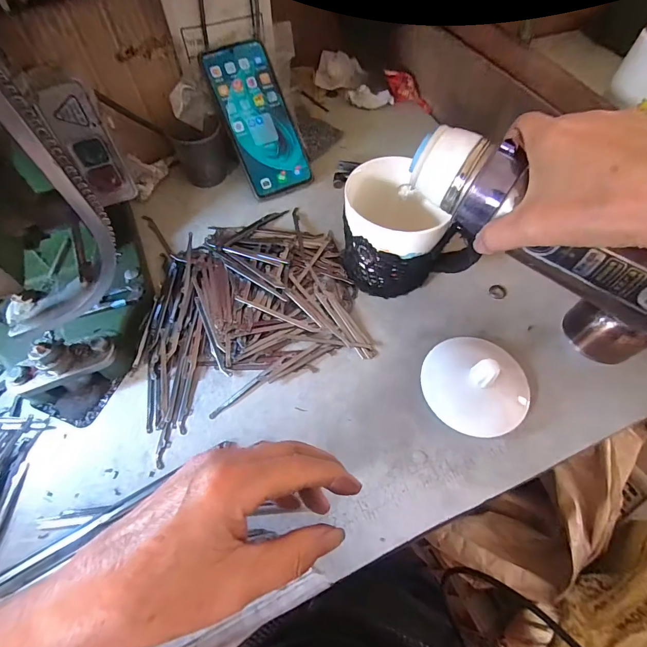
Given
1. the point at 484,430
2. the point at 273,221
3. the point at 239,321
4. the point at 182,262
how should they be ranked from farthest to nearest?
the point at 273,221 → the point at 182,262 → the point at 239,321 → the point at 484,430

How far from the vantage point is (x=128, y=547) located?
0.518ft

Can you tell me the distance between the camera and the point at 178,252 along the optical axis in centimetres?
39.0

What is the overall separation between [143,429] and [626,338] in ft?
1.336

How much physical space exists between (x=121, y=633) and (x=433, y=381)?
0.256 metres

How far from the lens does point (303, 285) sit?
369mm

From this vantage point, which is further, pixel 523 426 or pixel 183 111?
pixel 183 111

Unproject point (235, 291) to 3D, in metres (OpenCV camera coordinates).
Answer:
(-0.085, -0.031, 0.360)

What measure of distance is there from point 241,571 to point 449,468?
0.183 meters

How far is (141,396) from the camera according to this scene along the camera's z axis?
12.49 inches

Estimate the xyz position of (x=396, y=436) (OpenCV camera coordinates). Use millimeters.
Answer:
(59, 92, 302)

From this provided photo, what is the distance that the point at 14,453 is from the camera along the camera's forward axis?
286mm

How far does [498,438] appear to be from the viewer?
0.981ft

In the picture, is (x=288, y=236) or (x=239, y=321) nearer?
(x=239, y=321)

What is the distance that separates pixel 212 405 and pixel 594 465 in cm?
50.3

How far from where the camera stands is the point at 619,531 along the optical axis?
674mm

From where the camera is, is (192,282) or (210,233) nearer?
(192,282)

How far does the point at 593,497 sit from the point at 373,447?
1.269 feet

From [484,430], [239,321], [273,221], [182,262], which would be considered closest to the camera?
[484,430]

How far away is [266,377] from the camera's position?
32.4 cm

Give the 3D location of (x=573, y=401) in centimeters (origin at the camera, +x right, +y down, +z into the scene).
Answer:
(21.5, 6.7, 31.9)

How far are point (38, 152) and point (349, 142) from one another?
41.3 centimetres

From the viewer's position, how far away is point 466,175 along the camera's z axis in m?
0.250
